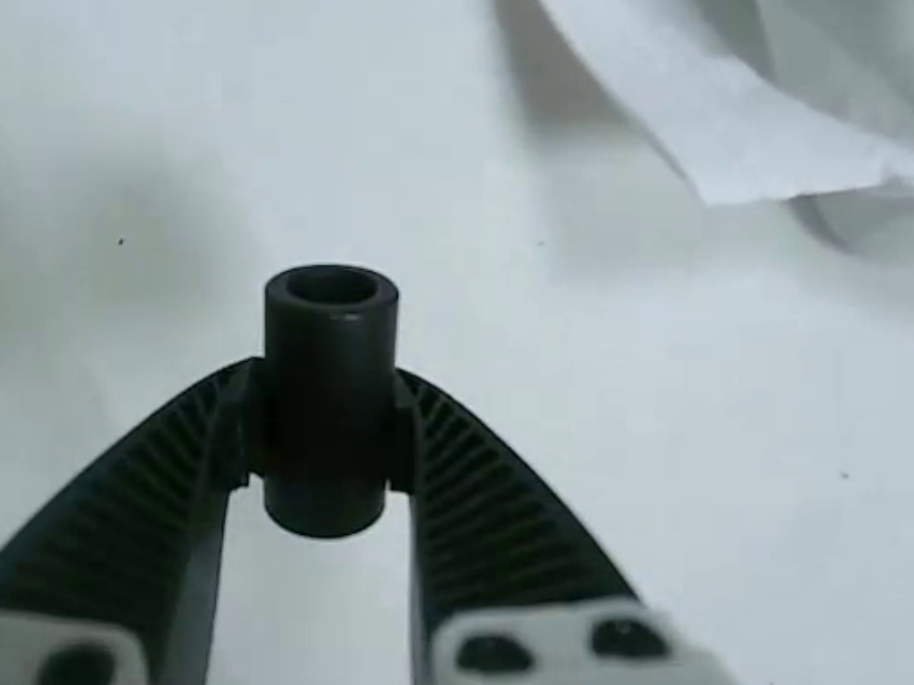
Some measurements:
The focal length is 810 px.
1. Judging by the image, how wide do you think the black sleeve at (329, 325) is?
Close to 0.022 m.
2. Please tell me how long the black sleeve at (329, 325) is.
That's around 0.044 m.
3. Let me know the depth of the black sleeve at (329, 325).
I'd estimate 0.117 m.
